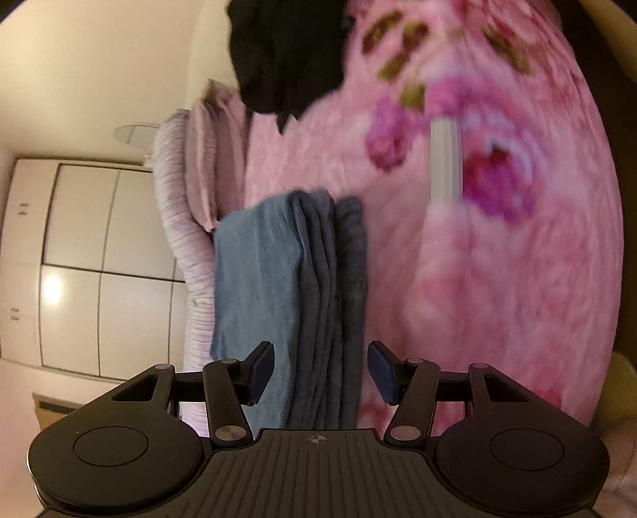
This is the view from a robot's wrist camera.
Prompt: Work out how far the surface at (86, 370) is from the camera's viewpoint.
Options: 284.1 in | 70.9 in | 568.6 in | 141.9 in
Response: 70.9 in

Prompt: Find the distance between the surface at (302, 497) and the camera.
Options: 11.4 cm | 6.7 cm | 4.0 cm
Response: 4.0 cm

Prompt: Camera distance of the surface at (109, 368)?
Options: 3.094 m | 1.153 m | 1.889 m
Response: 1.889 m

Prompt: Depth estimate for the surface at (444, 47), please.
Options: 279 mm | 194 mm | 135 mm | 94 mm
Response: 135 mm

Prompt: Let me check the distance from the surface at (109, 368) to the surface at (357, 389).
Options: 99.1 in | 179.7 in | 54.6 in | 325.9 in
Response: 99.1 in

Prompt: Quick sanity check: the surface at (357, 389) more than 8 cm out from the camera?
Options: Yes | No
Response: Yes

